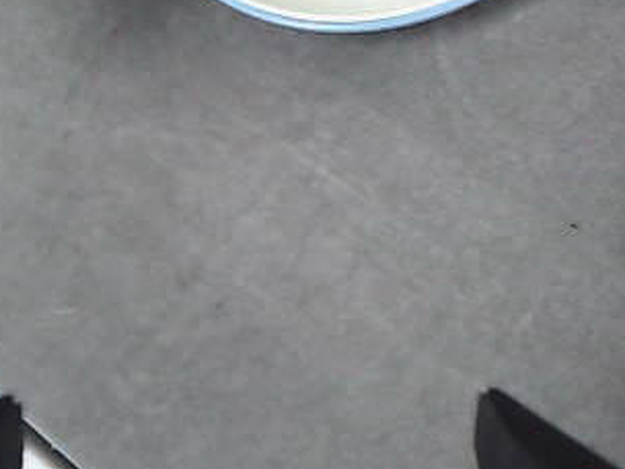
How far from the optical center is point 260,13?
0.347 meters

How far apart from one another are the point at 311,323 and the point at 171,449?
0.227ft

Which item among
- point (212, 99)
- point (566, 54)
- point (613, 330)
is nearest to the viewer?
point (613, 330)

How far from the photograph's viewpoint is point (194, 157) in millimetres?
362

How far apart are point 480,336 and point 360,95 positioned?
0.100 meters

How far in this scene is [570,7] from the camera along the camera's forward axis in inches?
13.40

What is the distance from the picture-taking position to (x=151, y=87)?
14.68 inches

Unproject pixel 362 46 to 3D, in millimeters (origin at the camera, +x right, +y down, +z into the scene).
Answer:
(19, -73, 356)

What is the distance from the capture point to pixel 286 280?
1.129 ft

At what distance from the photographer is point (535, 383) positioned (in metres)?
0.318

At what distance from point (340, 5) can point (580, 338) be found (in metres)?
0.147

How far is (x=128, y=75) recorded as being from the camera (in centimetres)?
37.6

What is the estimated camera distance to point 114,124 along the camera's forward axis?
37.3 cm

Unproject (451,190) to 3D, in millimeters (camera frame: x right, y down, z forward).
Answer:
(50, -16, 337)

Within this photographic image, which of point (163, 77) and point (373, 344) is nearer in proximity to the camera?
point (373, 344)

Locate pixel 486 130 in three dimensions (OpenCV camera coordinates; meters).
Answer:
(0.062, -0.038, 0.338)

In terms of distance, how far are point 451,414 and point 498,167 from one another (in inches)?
3.46

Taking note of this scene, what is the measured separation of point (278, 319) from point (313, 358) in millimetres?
19

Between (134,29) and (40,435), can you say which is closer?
(40,435)

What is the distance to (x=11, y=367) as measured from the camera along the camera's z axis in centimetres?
36.1

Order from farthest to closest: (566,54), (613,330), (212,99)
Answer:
(212,99), (566,54), (613,330)

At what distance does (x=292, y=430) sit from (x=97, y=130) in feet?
0.475

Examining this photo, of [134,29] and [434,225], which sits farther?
[134,29]
